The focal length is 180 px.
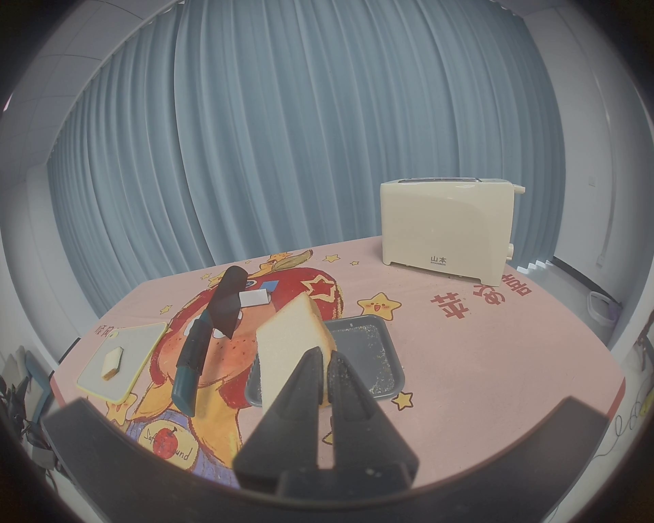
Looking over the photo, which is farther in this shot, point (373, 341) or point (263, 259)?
point (263, 259)

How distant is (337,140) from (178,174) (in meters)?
0.937

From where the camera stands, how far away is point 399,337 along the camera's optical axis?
0.192 m

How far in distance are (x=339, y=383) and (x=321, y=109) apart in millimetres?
1031

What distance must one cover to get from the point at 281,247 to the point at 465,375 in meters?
1.028

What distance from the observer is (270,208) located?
0.936 meters

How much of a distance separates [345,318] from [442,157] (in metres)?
1.079

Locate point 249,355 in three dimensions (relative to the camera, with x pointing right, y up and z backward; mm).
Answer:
(-101, -123, -203)

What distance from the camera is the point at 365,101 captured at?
2.275 feet

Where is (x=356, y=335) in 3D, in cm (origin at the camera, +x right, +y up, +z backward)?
(3.6, -9.1, -20.7)

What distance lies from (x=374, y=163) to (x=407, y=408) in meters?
0.983

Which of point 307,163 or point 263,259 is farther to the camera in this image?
point 307,163

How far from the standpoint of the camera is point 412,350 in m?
0.172

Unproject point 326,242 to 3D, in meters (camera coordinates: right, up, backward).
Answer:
(-0.001, 0.113, -1.029)

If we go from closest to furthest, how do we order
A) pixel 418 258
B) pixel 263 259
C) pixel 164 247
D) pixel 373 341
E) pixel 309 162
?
1. pixel 373 341
2. pixel 418 258
3. pixel 263 259
4. pixel 309 162
5. pixel 164 247

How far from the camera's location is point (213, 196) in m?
0.899

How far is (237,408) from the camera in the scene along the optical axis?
0.138m

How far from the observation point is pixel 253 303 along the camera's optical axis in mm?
298

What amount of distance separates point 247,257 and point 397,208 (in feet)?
3.201

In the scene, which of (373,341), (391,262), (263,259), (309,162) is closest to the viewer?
(373,341)

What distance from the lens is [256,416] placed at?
131mm

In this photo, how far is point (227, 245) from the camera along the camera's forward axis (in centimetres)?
101.9

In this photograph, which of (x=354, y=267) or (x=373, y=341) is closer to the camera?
(x=373, y=341)
